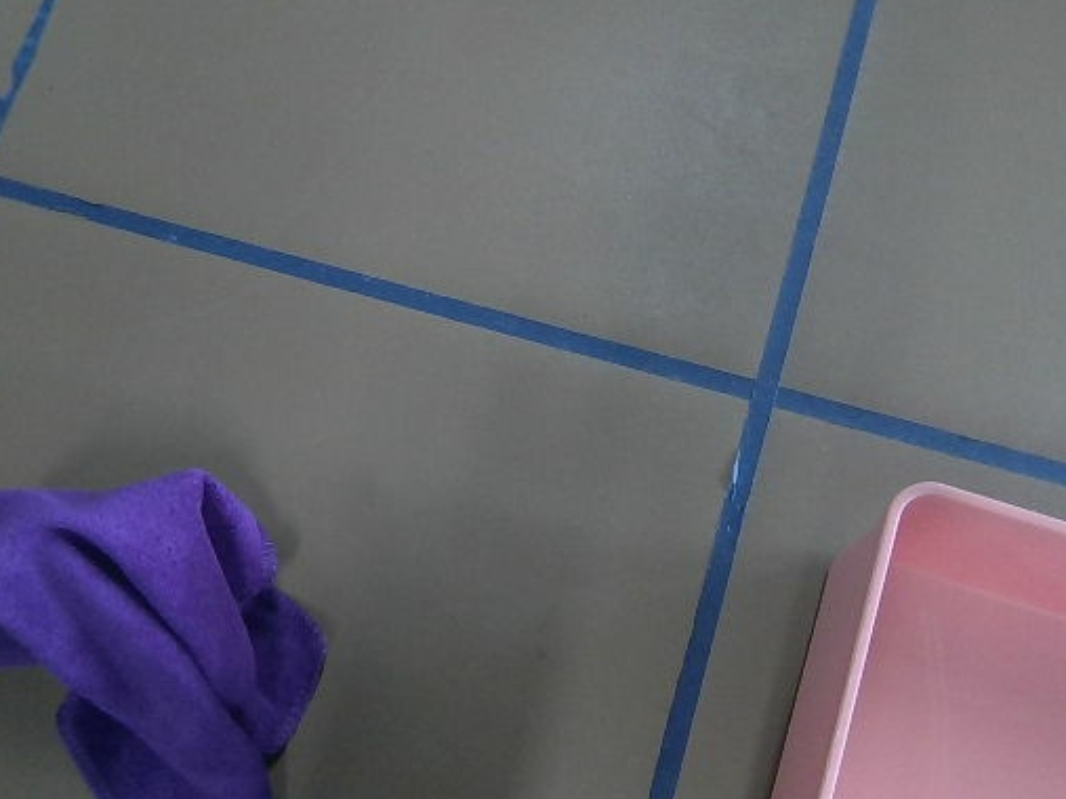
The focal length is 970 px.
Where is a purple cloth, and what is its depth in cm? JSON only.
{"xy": [137, 589], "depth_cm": 35.5}
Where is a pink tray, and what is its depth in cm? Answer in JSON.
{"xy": [982, 783], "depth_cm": 39.2}
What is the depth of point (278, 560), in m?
0.433
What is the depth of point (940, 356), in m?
0.439
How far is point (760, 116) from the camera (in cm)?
47.2
